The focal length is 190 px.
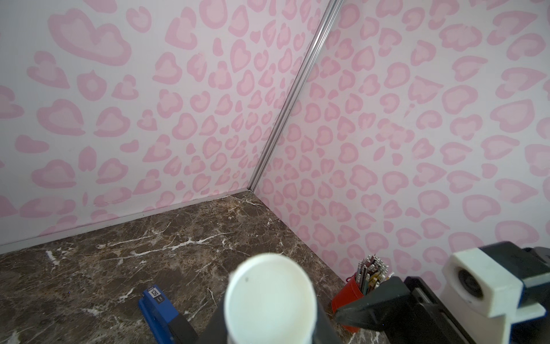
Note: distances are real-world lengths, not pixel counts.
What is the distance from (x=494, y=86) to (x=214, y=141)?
769 millimetres

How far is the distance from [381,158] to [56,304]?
0.83 meters

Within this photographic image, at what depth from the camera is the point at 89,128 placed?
371 millimetres

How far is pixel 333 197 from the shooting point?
73.8cm

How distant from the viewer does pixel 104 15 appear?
0.31 meters

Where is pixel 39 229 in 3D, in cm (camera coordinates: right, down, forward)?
(-46.8, 11.0, 39.3)

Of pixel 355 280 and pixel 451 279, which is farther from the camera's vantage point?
pixel 355 280

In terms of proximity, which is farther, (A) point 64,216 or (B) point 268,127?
(B) point 268,127

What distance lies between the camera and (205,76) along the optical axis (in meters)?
0.49

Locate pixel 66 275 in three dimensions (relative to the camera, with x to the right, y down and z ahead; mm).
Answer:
(-371, 179, 354)

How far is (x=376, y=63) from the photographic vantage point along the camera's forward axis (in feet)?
2.05

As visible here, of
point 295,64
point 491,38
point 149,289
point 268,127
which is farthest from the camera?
point 268,127

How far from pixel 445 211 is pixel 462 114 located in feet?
0.84

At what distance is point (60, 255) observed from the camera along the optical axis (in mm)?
374

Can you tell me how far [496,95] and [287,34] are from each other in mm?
578

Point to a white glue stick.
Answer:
[269,297]

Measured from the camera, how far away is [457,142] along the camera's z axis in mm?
534

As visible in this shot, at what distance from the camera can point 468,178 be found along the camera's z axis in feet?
1.73
